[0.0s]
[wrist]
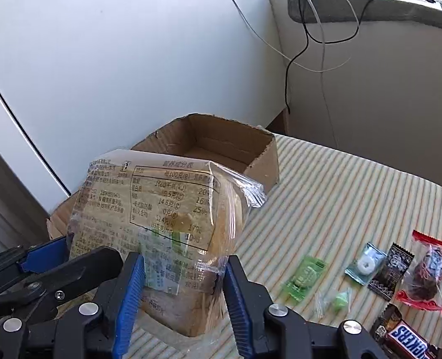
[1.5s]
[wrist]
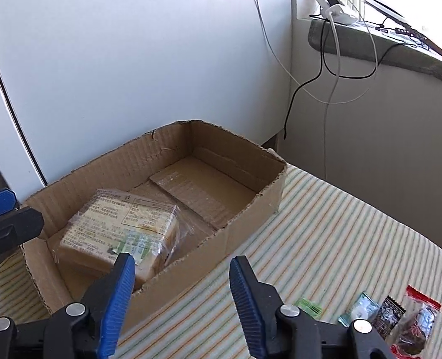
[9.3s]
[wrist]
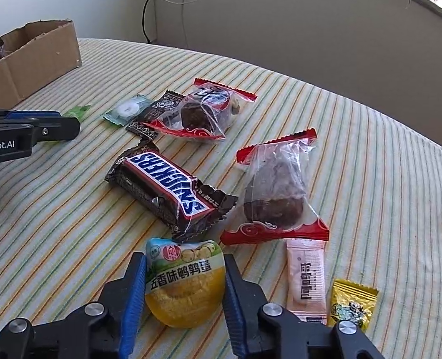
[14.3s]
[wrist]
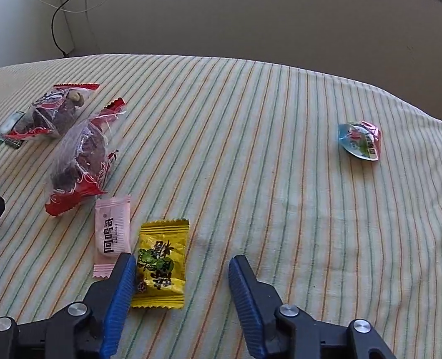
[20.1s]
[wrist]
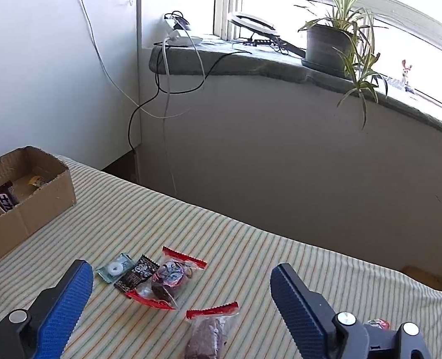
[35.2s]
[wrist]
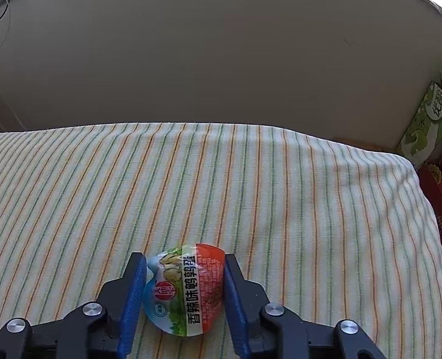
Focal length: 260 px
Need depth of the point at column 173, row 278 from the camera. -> Around 10 cm.
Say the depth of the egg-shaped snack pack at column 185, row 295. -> It's 10 cm away.
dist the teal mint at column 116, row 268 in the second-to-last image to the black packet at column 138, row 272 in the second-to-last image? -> Somewhere around 3 cm.
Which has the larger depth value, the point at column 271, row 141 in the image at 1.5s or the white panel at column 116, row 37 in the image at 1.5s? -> The point at column 271, row 141 in the image at 1.5s is more distant.
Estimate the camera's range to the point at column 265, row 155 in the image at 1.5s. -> It's about 28 cm away.
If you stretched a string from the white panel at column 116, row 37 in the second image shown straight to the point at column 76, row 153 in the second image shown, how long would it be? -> It's about 15 cm.
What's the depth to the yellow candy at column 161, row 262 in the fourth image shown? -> That's 11 cm.
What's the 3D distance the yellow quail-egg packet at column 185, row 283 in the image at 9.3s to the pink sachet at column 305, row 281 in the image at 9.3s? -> Best guess: 6 cm.
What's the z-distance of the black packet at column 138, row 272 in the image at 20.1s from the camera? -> Estimated at 26 cm.
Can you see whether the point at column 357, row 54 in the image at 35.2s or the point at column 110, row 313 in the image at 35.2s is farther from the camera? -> It's the point at column 357, row 54 in the image at 35.2s.
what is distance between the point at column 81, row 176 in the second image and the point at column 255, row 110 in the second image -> About 41 cm, straight-line.
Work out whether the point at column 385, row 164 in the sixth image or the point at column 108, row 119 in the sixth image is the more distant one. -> The point at column 108, row 119 in the sixth image is farther.
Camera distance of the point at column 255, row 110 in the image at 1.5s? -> I'd say 56 cm.
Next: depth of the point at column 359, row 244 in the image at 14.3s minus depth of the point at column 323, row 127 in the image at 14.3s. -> I'd say -6 cm.
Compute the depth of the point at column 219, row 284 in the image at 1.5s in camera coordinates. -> 22 cm, roughly.
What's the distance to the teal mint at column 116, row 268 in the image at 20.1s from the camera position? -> Roughly 27 cm.
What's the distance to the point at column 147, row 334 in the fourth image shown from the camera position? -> The camera is 10 cm from the point at column 147, row 334 in the fourth image shown.
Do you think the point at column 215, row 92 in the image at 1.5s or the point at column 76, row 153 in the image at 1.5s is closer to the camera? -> Pretty sure it's the point at column 76, row 153 in the image at 1.5s.
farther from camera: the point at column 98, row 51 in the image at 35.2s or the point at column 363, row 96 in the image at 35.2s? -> That's the point at column 363, row 96 in the image at 35.2s.
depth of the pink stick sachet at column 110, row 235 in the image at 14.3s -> The camera is 13 cm from the pink stick sachet at column 110, row 235 in the image at 14.3s.
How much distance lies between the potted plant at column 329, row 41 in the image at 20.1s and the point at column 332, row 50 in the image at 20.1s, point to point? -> The distance is about 2 cm.
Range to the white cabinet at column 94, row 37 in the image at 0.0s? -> Approximately 27 cm.
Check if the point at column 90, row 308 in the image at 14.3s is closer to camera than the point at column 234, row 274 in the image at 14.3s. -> Yes.
